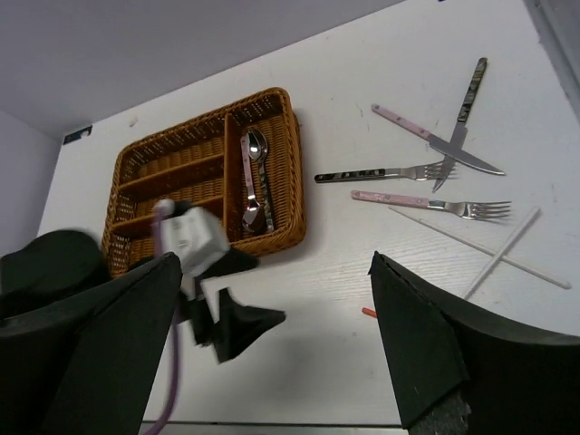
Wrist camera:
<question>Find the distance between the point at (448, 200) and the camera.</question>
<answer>about 492mm</answer>
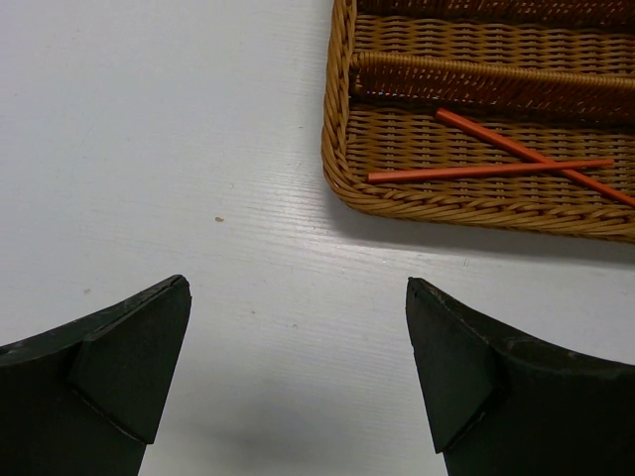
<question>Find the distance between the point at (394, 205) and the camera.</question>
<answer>about 250mm</answer>
